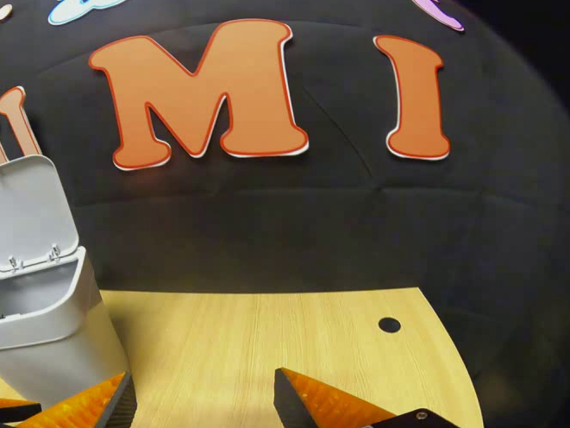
[request] Which has the larger depth value, the point at (x=90, y=322) or the point at (x=332, y=236)? Answer in a sentence.
[reply] The point at (x=332, y=236) sits farther back.
[request] Report the depth value at the point at (x=411, y=378). Tell me briefly.
[reply] Around 14.4 in.
[request] What is the distance between the camera and the point at (x=239, y=325)? Tell me briefly.
[reply] Roughly 20.3 in.
[request] Please tell me the depth of the point at (x=223, y=282) as seen from the camera. Tell me briefly.
[reply] 23.4 in, roughly.
[request] From where this photo was taken, how far away is the point at (x=303, y=174)? Tell me briefly.
[reply] Approximately 19.8 in.
[request] How far away from the viewer does the point at (x=233, y=104) sit? Tell me briefly.
[reply] Approximately 17.4 in.
